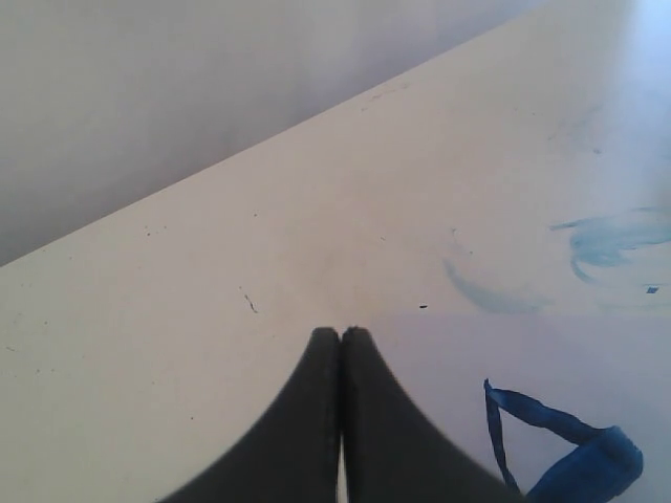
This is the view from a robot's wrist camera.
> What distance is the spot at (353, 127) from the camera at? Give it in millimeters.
695 mm
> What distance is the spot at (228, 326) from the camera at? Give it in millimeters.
491 mm
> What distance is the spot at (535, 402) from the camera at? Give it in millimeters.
380 mm
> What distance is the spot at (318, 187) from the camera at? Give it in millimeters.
617 mm
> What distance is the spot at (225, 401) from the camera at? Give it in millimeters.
434 mm
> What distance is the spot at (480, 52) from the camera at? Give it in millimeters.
770 mm
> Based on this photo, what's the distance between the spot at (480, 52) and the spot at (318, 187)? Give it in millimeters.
352 mm
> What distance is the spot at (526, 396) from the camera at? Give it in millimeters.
385 mm
